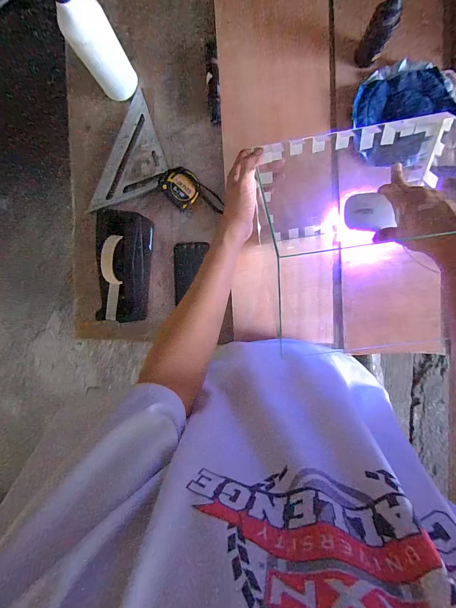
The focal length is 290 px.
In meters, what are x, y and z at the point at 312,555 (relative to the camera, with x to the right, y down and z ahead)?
(0.051, 0.153, 0.175)

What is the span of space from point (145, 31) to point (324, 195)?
43.5 centimetres

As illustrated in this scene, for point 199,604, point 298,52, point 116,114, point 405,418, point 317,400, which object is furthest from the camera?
point 405,418

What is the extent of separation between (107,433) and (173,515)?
0.314 feet

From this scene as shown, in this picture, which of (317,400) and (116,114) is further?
(116,114)

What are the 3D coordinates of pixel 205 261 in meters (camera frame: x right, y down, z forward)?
(-0.032, -0.061, 0.410)

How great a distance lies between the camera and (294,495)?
217mm

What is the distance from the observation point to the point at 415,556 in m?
0.172

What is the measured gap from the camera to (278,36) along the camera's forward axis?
50.2 centimetres

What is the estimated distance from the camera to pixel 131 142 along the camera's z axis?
1.838 ft

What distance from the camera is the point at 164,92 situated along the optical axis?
0.540 meters

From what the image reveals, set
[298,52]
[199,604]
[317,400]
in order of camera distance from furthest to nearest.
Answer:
[298,52]
[317,400]
[199,604]

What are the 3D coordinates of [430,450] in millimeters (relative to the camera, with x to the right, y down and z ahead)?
(948, 686, 1350)

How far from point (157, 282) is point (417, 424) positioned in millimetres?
1435

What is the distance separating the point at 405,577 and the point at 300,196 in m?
0.515

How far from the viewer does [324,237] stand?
1.812ft

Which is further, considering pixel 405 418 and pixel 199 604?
pixel 405 418

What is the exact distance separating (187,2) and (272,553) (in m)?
0.768

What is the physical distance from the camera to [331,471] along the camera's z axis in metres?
0.237

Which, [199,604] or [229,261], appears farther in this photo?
[229,261]

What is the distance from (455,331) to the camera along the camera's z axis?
0.360 meters

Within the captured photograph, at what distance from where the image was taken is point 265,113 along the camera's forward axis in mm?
526
